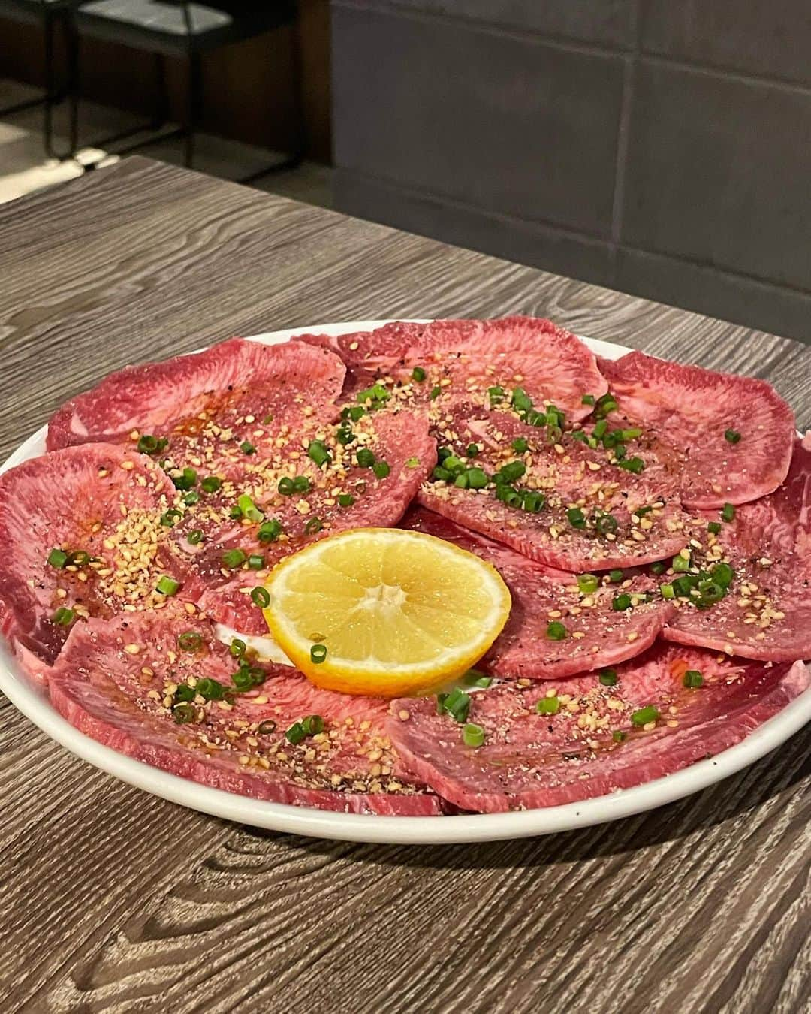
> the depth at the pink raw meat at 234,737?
39.2 centimetres
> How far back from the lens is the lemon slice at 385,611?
41.5 centimetres
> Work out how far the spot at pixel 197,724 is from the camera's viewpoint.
39.4 centimetres
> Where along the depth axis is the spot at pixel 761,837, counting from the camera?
39.7 centimetres
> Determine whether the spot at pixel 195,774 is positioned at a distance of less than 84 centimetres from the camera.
yep
